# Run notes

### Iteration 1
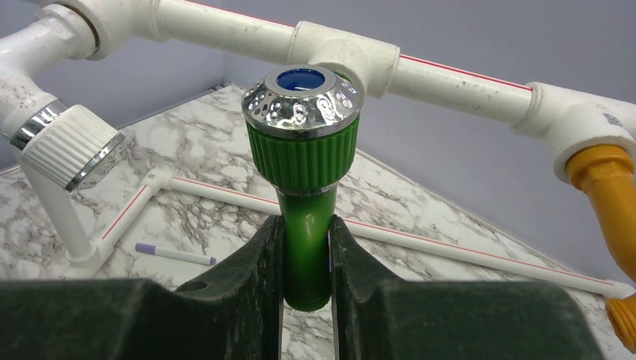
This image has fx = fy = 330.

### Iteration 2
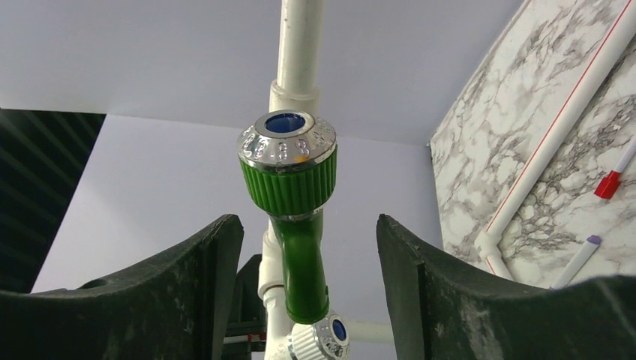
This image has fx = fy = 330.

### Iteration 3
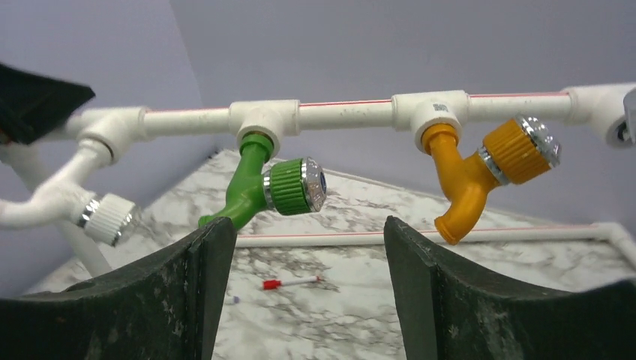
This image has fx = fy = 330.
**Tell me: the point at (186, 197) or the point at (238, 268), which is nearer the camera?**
Pretty sure it's the point at (238, 268).

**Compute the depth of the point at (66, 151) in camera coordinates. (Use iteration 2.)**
Close to 245.8 centimeters.

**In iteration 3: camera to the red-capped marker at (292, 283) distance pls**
Roughly 60.5 centimeters.

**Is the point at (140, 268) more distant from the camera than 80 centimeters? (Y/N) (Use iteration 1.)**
N

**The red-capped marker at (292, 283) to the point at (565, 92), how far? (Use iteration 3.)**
I get 49.7 centimeters.

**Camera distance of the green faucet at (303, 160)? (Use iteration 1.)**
About 10.0 centimeters from the camera.

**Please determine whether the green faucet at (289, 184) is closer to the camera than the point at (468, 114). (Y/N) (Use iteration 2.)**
Y

